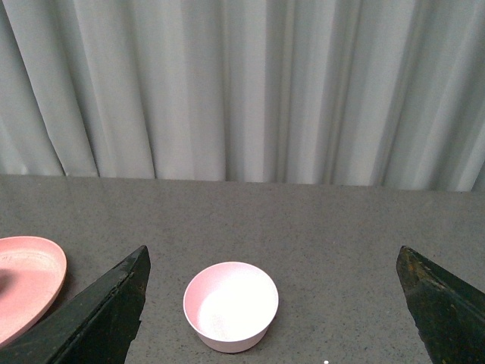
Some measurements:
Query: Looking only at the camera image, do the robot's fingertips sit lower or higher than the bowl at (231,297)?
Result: higher
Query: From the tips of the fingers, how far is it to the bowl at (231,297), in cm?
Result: about 36.5 centimeters
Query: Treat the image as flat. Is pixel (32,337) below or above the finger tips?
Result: below
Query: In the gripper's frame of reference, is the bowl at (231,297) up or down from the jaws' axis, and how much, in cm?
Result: down by 28.9 centimeters
